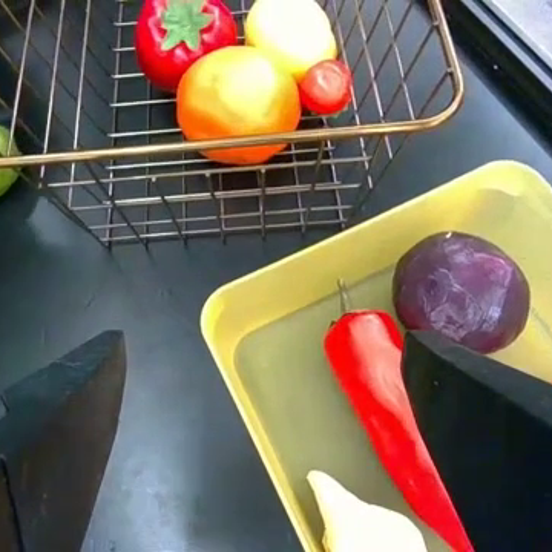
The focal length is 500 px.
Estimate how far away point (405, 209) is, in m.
0.247
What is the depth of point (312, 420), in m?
0.272
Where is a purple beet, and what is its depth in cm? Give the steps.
Position in the image: (459, 292)
Edge pixels: (395, 267), (529, 311)
Size in the image = sqrt((529 - 395)**2 + (311 - 267)**2) = 141 px
Physical size ~ 6.7 cm
Depth = focal length * physical size / size in the image = 500 * 6.7 / 141 = 23.8 cm
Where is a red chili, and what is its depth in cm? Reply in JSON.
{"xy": [377, 400], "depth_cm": 24.7}
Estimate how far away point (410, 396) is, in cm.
10.5
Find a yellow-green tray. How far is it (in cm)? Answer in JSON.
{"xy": [255, 313], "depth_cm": 27.4}
